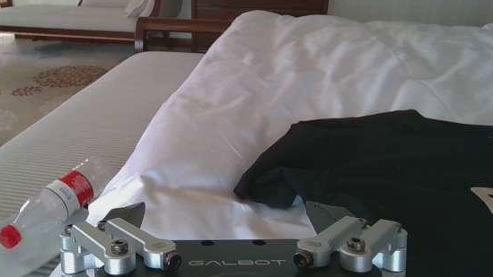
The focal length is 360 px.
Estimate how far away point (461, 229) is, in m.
0.33
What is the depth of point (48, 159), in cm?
78.7
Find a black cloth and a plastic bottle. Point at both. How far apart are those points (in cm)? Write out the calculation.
Black cloth: pixel (404, 168), depth ≈ 41.3 cm
Plastic bottle: pixel (48, 208), depth ≈ 55.1 cm
Offset across the image ≈ 48.5 cm
Depth offset = 55.1 − 41.3 = 13.8 cm
Total distance = √(offset across the image² + depth offset²) = √(48.5² + 13.8²) = 50.4 cm
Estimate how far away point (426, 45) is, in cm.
104.3
